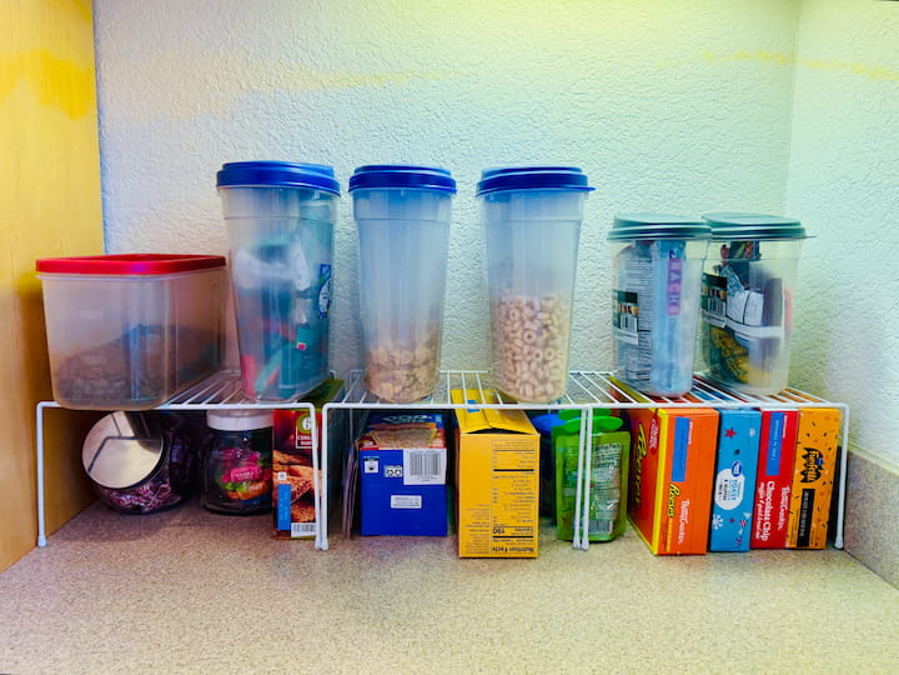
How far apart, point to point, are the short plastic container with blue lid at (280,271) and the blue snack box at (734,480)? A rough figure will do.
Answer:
0.49 metres
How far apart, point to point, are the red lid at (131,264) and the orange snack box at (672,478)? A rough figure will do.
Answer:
0.56 metres
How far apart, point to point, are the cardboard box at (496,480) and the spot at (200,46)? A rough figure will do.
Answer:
0.59 metres
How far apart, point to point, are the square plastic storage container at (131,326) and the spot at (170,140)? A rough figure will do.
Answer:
0.27 metres
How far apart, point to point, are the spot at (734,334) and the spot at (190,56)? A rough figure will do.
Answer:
0.67 metres
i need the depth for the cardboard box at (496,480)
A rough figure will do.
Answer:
0.86 metres
